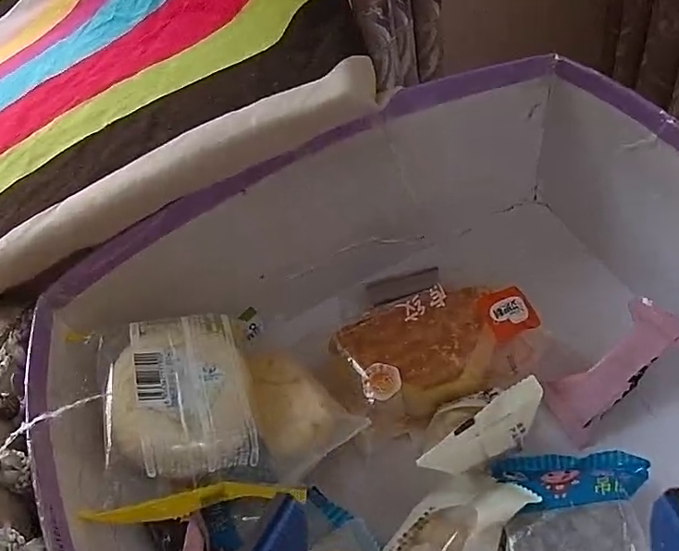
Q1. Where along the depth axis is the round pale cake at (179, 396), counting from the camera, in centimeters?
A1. Looks like 22.9 cm.

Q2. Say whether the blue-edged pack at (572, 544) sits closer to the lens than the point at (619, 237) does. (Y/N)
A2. Y

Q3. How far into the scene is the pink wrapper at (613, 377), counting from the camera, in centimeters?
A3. Its depth is about 26.1 cm.

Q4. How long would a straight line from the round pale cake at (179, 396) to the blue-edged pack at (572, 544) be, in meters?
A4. My estimate is 0.178 m.

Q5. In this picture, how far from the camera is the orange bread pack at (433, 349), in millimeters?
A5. It's roughly 265 mm from the lens.

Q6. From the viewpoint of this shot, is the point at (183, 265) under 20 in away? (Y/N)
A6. Y

